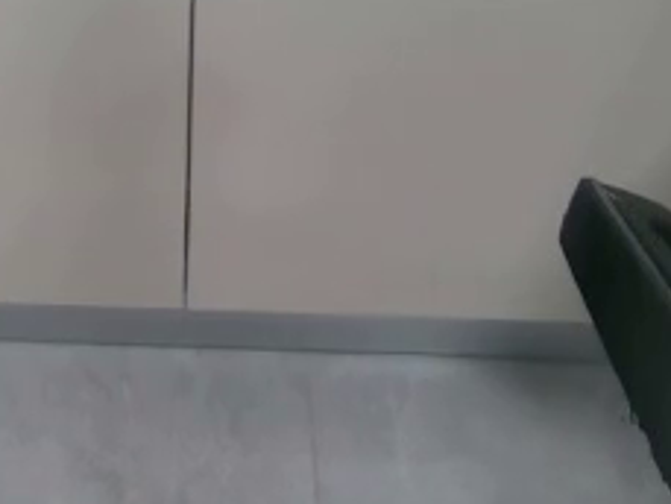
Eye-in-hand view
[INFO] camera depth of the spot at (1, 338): 95.5cm.
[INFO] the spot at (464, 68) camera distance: 73.0cm.
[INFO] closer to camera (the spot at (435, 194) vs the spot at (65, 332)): The spot at (435, 194).
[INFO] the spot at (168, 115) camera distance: 73.1cm.
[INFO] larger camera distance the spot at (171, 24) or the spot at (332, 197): The spot at (332, 197).
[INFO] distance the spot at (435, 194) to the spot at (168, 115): 23.1cm.
